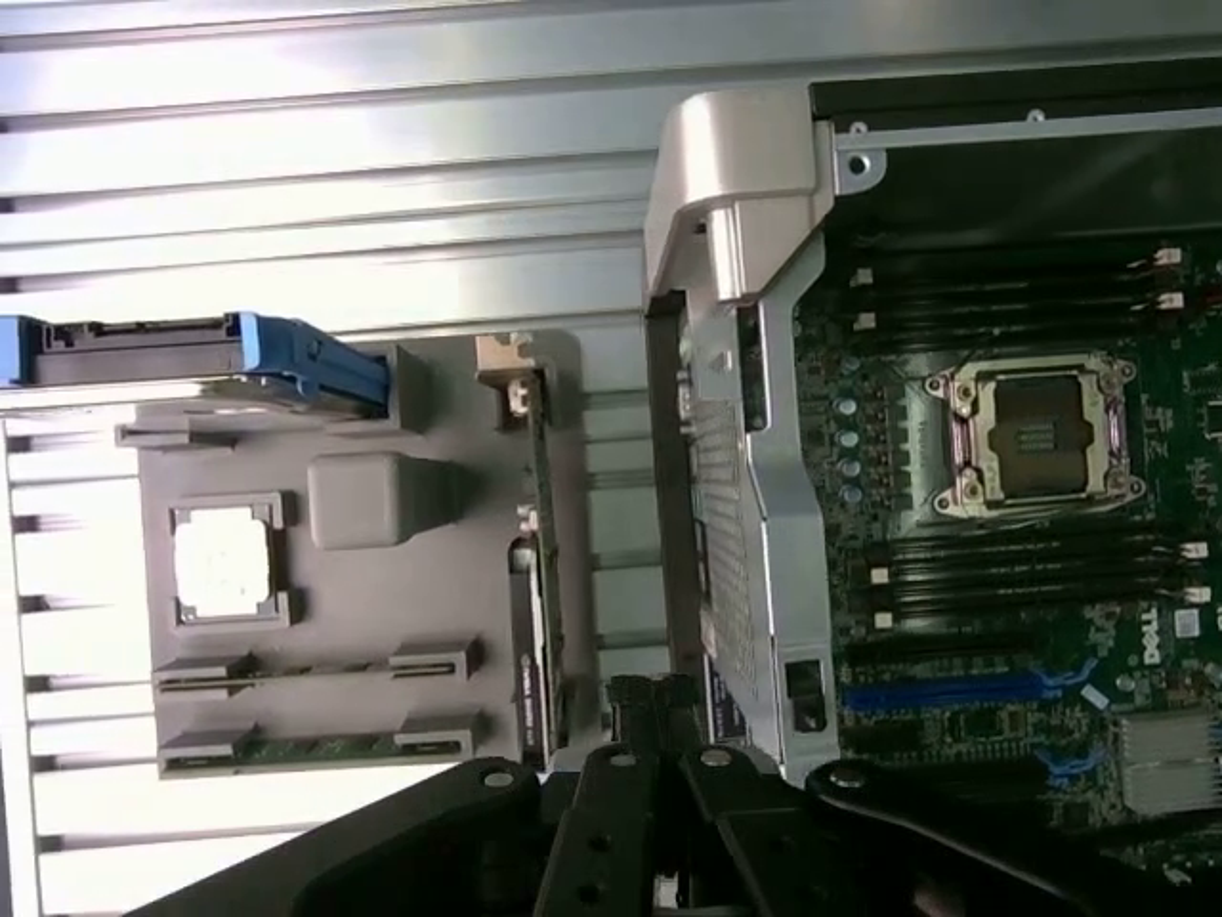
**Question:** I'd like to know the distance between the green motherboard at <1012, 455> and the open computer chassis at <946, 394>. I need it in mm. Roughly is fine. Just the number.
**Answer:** 43

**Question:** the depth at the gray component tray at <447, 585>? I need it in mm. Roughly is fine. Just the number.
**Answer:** 362

